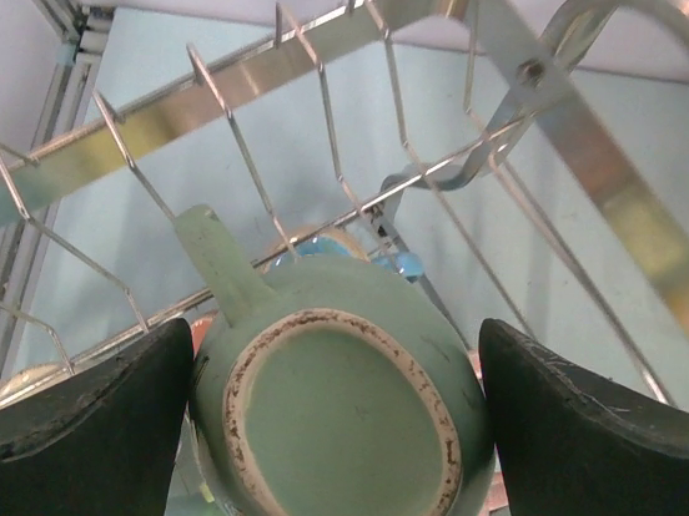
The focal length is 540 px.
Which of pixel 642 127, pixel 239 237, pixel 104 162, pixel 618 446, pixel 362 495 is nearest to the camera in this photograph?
pixel 618 446

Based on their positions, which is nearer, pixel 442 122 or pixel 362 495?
pixel 362 495

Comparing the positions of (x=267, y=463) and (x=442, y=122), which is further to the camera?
(x=442, y=122)

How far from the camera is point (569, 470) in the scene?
0.310ft

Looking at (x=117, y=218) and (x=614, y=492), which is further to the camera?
(x=117, y=218)

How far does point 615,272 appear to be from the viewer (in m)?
0.542

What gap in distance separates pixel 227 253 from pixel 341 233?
0.854 ft

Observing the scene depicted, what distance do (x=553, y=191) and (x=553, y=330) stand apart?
14.8 cm

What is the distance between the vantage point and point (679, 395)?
512 millimetres

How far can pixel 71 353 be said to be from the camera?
20.46 inches

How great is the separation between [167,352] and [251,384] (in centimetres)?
2.6

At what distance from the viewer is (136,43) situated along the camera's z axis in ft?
1.978

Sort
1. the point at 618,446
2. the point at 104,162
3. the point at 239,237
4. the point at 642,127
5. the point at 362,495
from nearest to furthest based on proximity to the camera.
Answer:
the point at 618,446 → the point at 362,495 → the point at 104,162 → the point at 239,237 → the point at 642,127

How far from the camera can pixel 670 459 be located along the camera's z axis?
0.065m

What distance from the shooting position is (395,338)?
110 millimetres

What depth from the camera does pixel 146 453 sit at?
110mm

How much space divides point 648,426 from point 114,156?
0.175 m

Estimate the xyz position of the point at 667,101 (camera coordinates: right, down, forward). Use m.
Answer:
(0.359, -0.174, 0.593)

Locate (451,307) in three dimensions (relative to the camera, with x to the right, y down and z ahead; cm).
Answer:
(10.6, 4.9, 53.1)

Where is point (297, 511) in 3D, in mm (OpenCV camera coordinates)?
(-9, 51, 106)

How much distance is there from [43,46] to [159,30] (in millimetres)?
135

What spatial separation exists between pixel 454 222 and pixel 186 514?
1.165ft

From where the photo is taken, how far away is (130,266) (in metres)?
0.539
